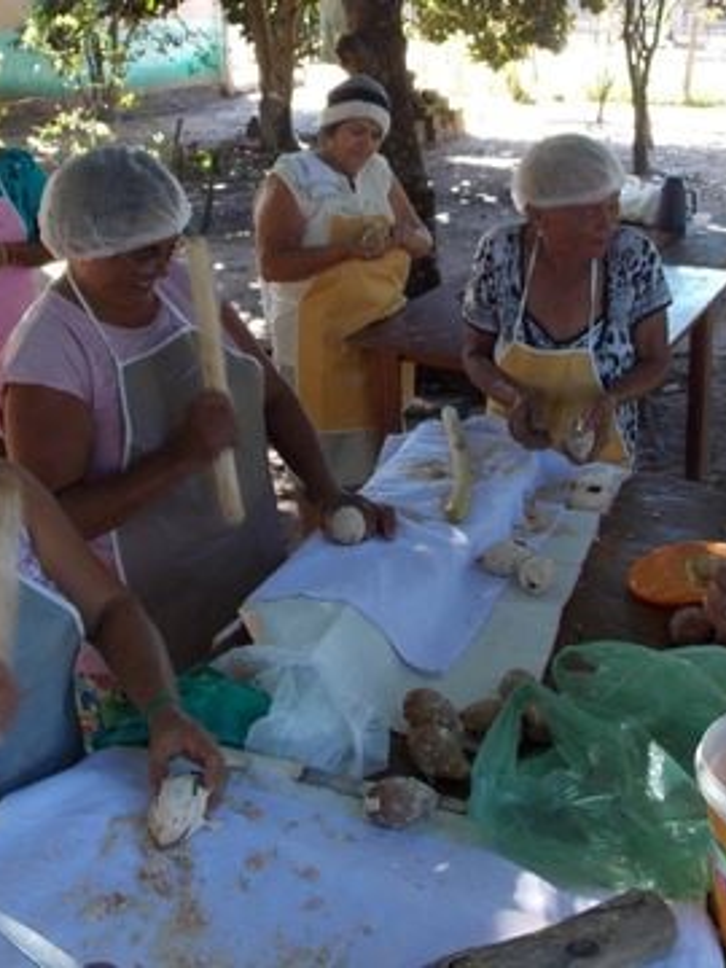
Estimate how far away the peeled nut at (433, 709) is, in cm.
190.8
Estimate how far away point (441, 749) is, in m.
1.82
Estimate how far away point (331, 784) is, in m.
1.70
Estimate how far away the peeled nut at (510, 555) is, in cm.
241.8
